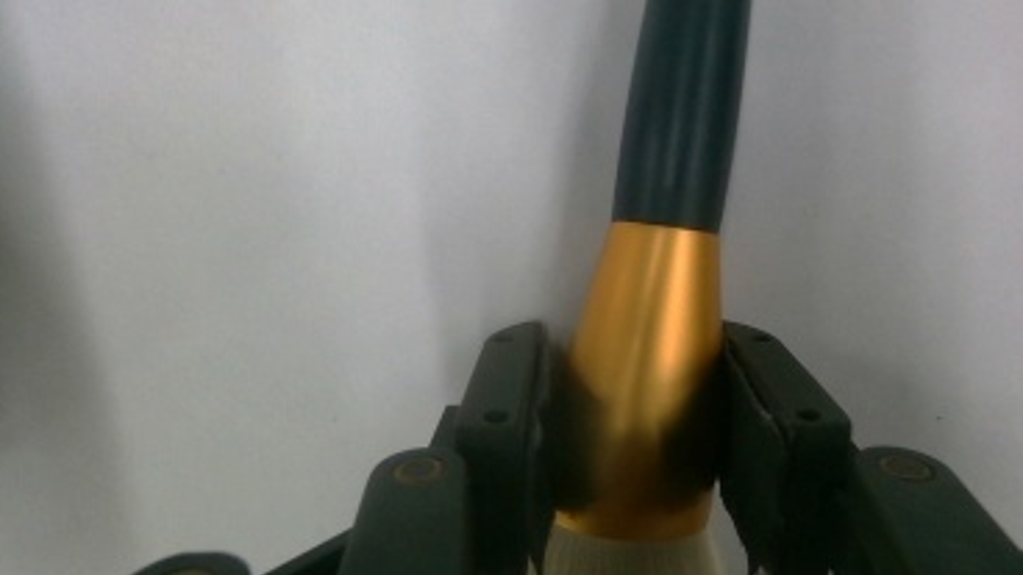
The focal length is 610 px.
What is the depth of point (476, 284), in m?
0.10
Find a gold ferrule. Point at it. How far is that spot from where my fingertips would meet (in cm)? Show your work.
Where the fingertips would meet: pixel (622, 373), depth ≈ 11.4 cm
Gold ferrule: pixel (632, 434), depth ≈ 7.8 cm
Ahead = object depth - fingertip depth = 7.8 - 11.4 = -3.6 cm
Right of the fingertips ≈ -0.2 cm
Down from the fingertips ≈ 0.6 cm
Straight-line distance = sqrt(ahead^2 + right^2 + down^2) = sqrt((-3.6)^2 + (-0.2)^2 + 0.6^2) = 3.7 cm
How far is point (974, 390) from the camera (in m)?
0.11
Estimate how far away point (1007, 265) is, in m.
0.11
